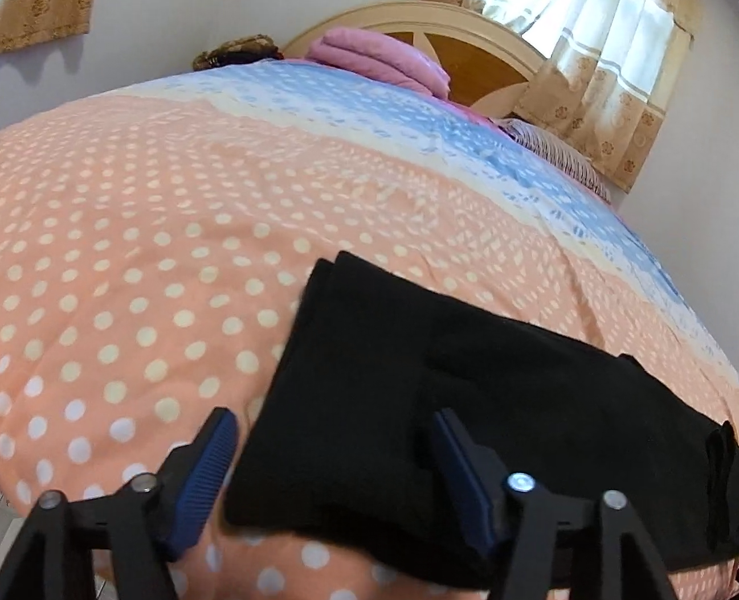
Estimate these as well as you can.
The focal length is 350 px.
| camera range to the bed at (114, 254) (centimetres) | 13.8 |
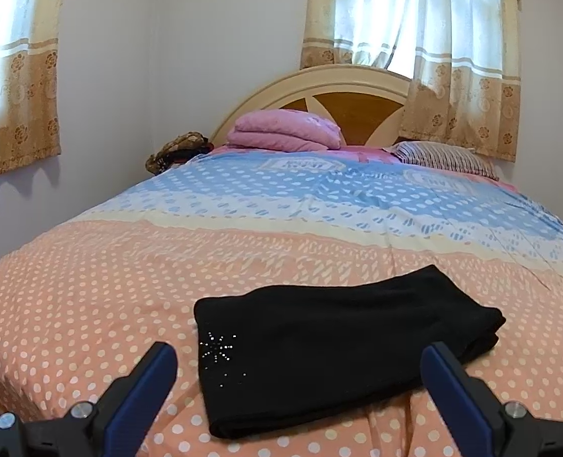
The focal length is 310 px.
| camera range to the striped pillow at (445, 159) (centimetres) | 138.3 |
